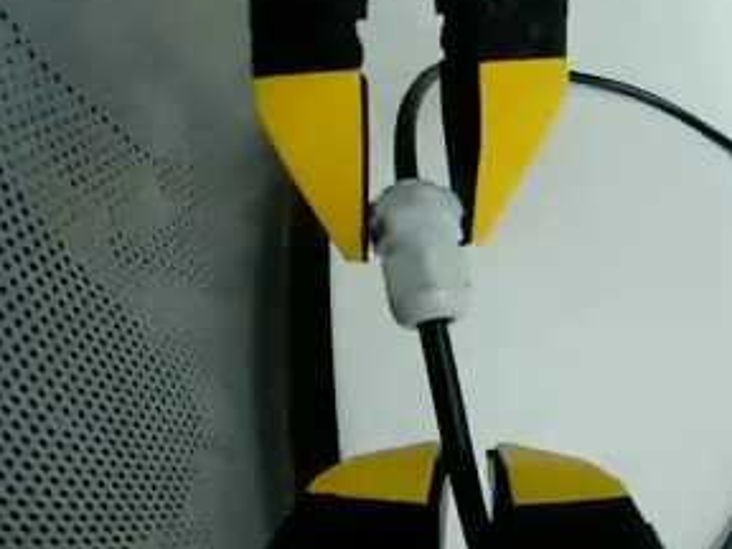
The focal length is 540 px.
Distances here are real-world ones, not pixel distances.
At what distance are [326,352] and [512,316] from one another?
0.247 ft

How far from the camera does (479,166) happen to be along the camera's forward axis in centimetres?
10.8

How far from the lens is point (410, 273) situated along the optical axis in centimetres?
10.9

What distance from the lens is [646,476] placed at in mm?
188

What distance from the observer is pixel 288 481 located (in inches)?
7.78

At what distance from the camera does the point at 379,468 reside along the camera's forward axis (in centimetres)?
9.5

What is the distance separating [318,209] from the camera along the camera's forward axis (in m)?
0.11

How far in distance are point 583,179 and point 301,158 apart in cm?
18.2

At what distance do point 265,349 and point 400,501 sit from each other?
0.444 ft

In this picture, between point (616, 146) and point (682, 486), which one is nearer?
point (682, 486)

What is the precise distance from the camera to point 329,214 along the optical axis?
0.11 meters

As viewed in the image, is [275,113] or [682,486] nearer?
[275,113]

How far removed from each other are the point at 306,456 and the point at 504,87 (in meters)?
0.15

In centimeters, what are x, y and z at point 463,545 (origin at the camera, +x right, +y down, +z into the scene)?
(3.1, 9.9, 17.6)

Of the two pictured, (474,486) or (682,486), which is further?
(682,486)

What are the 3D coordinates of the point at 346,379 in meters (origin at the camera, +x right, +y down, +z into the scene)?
(-0.008, 0.039, 0.197)

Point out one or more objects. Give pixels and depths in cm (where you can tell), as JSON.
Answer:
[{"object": "cable", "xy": [448, 387]}, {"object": "gland", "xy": [420, 247], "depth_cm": 10.9}]

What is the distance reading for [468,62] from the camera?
0.331ft
